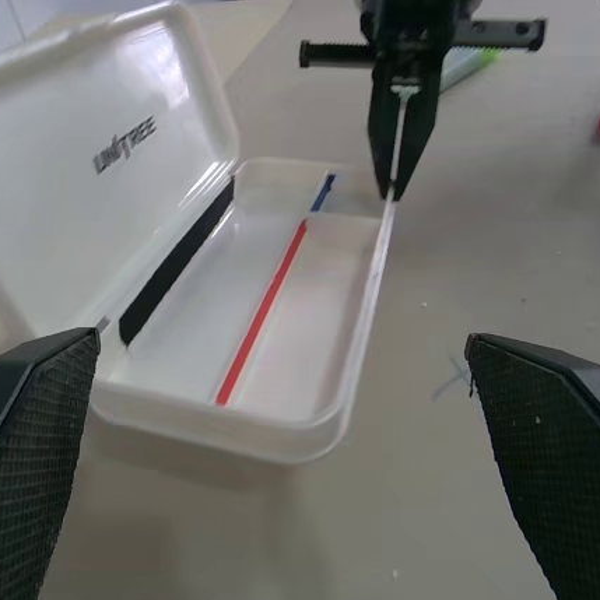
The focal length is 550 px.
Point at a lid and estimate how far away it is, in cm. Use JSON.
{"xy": [69, 155], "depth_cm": 21.6}
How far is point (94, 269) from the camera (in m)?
0.228
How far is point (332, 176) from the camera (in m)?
0.340
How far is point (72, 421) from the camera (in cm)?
8.7
